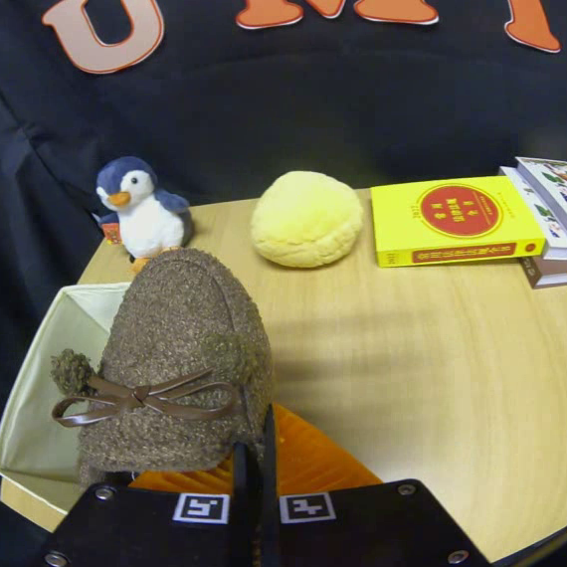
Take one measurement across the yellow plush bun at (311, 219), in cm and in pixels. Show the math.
Real span ≈ 16.2 cm
Edge pixels: (251, 219), (362, 219)
Span in pixels = 362 - 251 = 111 px
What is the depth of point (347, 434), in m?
0.323
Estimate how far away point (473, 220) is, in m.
0.413
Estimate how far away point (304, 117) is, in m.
0.562
